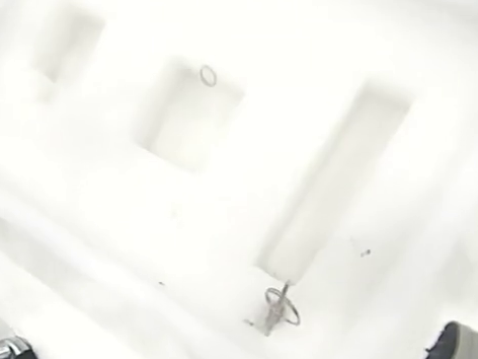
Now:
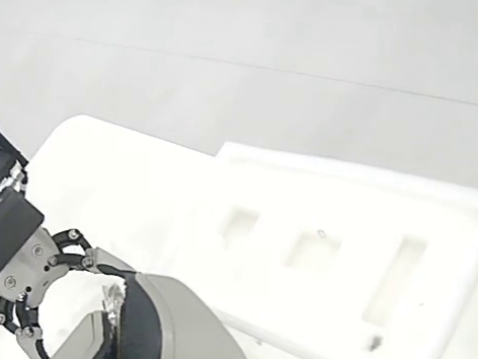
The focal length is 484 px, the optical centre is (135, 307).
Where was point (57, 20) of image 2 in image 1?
out of view
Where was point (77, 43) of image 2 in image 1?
out of view
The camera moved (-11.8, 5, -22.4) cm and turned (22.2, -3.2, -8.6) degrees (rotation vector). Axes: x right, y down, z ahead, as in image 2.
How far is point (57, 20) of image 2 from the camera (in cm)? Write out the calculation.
Match in image 1: out of view, so can't triangulate
Depth by eye ≈ 234.2 cm
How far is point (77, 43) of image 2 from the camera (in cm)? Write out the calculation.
Match in image 1: out of view, so can't triangulate
Depth by eye ≈ 216.6 cm
